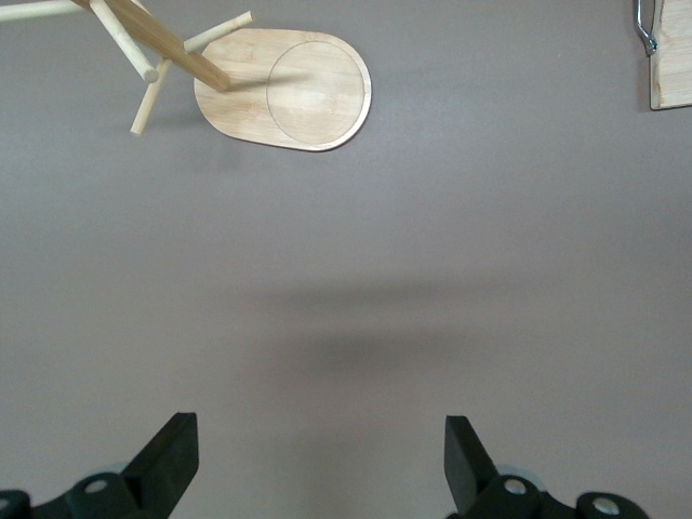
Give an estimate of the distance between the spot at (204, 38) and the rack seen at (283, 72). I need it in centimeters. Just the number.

12.9

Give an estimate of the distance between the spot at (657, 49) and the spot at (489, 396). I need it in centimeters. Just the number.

45.6

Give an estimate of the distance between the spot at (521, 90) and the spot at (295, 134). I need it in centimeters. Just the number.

27.5

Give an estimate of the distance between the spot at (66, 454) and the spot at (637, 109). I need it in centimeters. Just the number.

90.7

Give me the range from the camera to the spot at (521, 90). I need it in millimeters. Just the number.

494

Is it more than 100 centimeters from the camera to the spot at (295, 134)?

No

